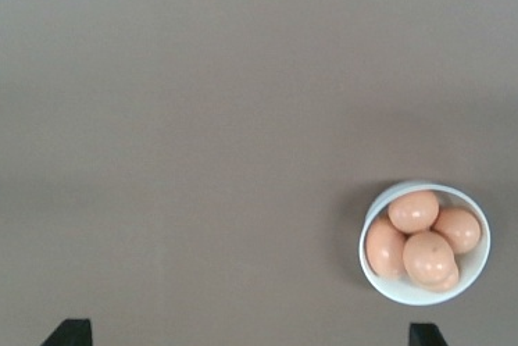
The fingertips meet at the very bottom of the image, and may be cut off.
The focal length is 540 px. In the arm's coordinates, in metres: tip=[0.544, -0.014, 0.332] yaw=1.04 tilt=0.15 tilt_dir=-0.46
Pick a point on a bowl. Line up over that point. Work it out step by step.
Bowl: pixel (403, 289)
Going straight down, the gripper lands at: (270, 105)
Error right in the image: about 0.119 m
Error up in the image: about -0.167 m
Image right, in the arm's axes = (cos(yaw), sin(yaw)) = (cos(1.04), sin(1.04)) = (0.506, 0.862)
Image up, in the arm's axes = (-sin(yaw), cos(yaw)) = (-0.862, 0.506)
Move = error right * image right + error up * image up = 0.119 * (0.506, 0.862) + (-0.167) * (-0.862, 0.506) = (0.204, 0.018) m
Goal = tip + move = (0.544, -0.014) + (0.204, 0.018) = (0.748, 0.004) m
Length of the move = sqrt(0.204^2 + 0.018^2) = 0.205 m
Lined up to begin with (within 0.02 m)? 0.205 >= 0.02, so no
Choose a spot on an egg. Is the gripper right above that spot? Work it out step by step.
Egg: pixel (413, 213)
Going straight down, the gripper lands at: (270, 105)
Error right in the image: about 0.123 m
Error up in the image: about -0.089 m
Image right, in the arm's axes = (cos(yaw), sin(yaw)) = (cos(1.04), sin(1.04)) = (0.506, 0.862)
Image up, in the arm's axes = (-sin(yaw), cos(yaw)) = (-0.862, 0.506)
Move = error right * image right + error up * image up = 0.123 * (0.506, 0.862) + (-0.089) * (-0.862, 0.506) = (0.139, 0.061) m
Goal = tip + move = (0.544, -0.014) + (0.139, 0.061) = (0.683, 0.047) m
Length of the move = sqrt(0.139^2 + 0.061^2) = 0.152 m
Lined up (within 0.02 m)? 0.152 >= 0.02, so no
